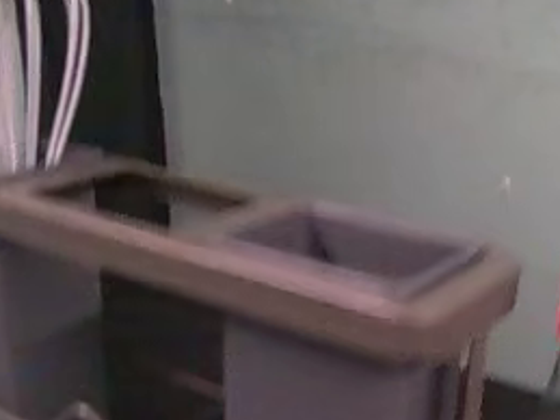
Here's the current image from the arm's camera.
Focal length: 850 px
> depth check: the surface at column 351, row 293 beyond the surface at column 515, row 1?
no
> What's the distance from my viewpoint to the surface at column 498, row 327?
around 32.6 inches
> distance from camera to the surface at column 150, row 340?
around 24.8 inches
